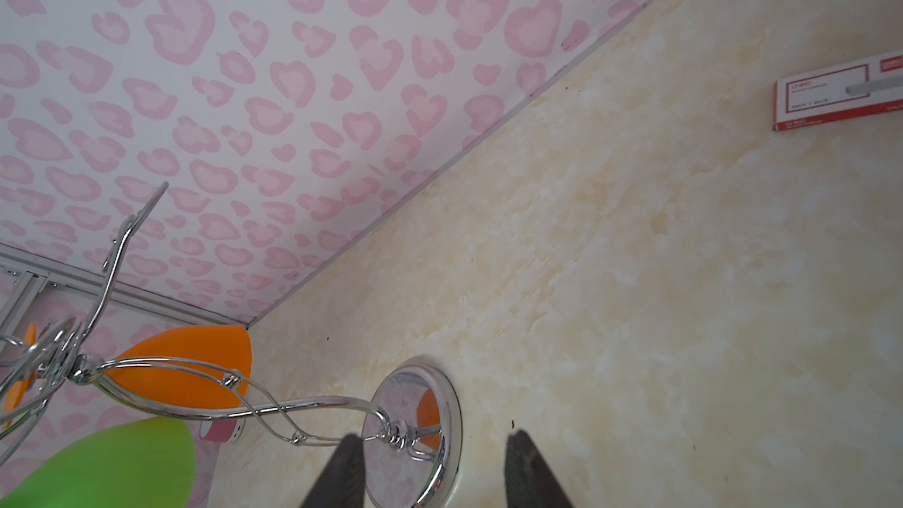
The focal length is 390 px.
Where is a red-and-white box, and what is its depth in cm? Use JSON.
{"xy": [872, 86], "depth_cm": 26.7}
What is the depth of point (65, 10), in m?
0.46
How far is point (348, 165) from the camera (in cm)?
63.9
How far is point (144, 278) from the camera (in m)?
0.82
